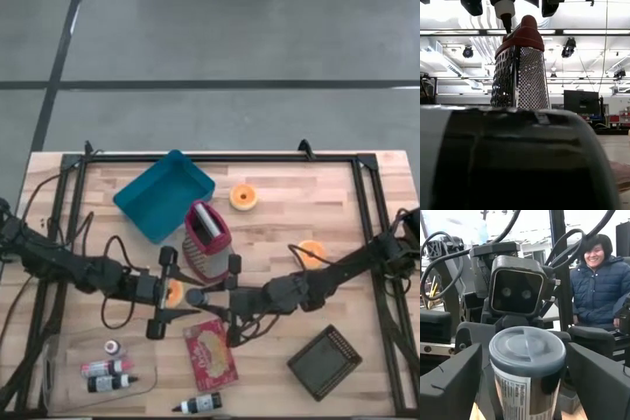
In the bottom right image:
1. Distance of the dark jacket located at x=603, y=286 from camera < 200 cm? (yes/no)
yes
2. Distance of the surface at x=623, y=321 from camera < 100 cm? (yes/no)
yes
3. Distance of the surface at x=459, y=364 from camera < 9.2 cm? (yes/no)
yes
4. Distance of the surface at x=460, y=220 from camera < 60 cm? (yes/no)
no
5. Distance of the surface at x=583, y=295 from camera < 86 cm? (yes/no)
no
6. Distance of the surface at x=596, y=377 from camera < 4 cm? (yes/no)
no
7. i need the depth for the surface at x=520, y=394
approx. 6.9 cm
8. is the surface at x=533, y=307 closer than 31 cm to the camera
(yes/no)
yes
